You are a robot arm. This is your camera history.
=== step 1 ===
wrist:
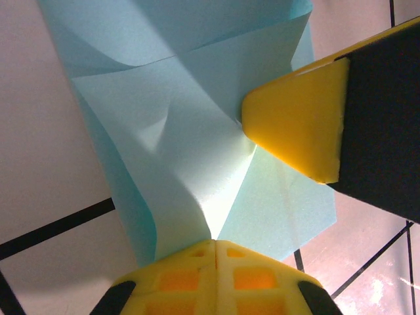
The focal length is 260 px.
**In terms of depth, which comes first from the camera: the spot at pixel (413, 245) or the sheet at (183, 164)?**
sheet at (183, 164)

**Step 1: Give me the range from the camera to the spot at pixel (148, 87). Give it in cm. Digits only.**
8.1

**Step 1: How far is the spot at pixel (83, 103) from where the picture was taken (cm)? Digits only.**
7.2

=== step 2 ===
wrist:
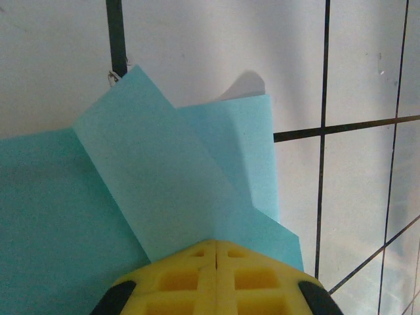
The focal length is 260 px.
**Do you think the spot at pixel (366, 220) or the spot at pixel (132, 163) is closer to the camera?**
spot at pixel (132, 163)

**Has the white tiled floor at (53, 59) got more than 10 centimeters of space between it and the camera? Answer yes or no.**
no

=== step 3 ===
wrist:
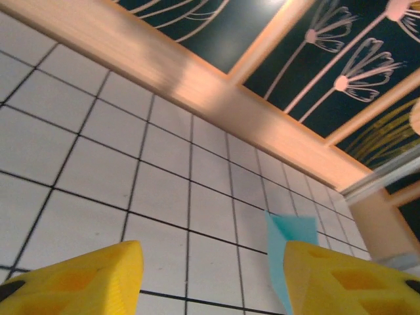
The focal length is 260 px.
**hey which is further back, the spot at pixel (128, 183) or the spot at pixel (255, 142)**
spot at pixel (255, 142)

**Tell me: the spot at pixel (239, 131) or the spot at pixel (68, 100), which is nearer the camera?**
spot at pixel (68, 100)

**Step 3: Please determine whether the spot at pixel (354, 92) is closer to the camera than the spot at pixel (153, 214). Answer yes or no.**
no

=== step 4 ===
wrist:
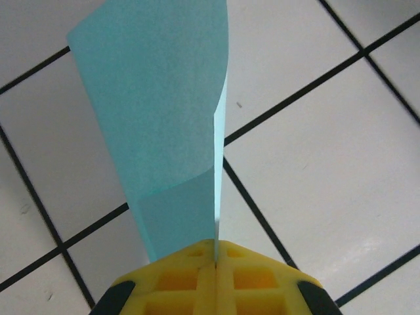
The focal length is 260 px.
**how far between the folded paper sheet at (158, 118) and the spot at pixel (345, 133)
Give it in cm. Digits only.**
10.3

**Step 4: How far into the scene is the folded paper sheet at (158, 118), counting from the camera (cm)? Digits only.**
14.5

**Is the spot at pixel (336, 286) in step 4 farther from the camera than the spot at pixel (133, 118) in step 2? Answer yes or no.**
yes

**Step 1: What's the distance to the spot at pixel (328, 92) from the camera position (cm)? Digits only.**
6.4

